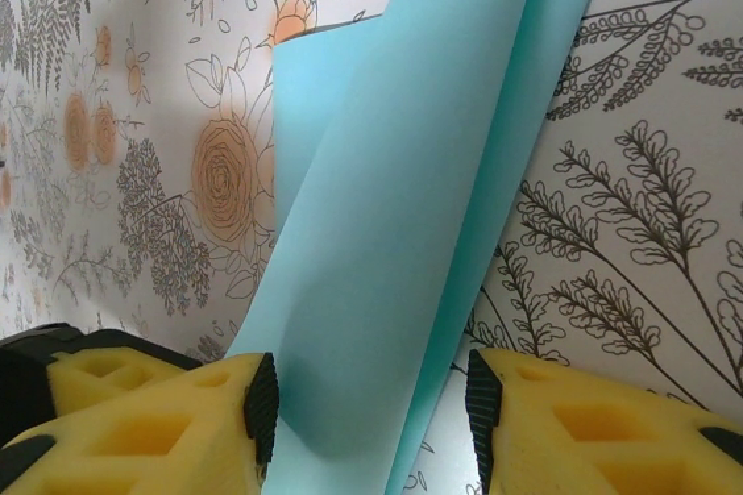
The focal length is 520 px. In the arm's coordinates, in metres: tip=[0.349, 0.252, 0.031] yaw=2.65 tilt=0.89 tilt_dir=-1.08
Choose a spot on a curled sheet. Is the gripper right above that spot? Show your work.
Curled sheet: at (403, 192)
Going straight down, the gripper lands at: (381, 371)
Error right in the picture ≈ 0.003 m
Error up in the picture ≈ 0.032 m
Picture right, in the arm's axes = (cos(yaw), sin(yaw)) = (cos(2.65), sin(2.65)) = (-0.882, 0.472)
Picture up, in the arm's axes = (-sin(yaw), cos(yaw)) = (-0.472, -0.882)
Move = error right · picture right + error up · picture up = 0.003 · (-0.882, 0.472) + 0.032 · (-0.472, -0.882) = (-0.018, -0.027) m
Goal = tip + move = (0.349, 0.252) + (-0.018, -0.027) = (0.331, 0.225) m
Distance to move = √((-0.018)² + (-0.027)²) = 0.032 m
Lined up (within 0.02 m)? 0.032 ≥ 0.02, so no
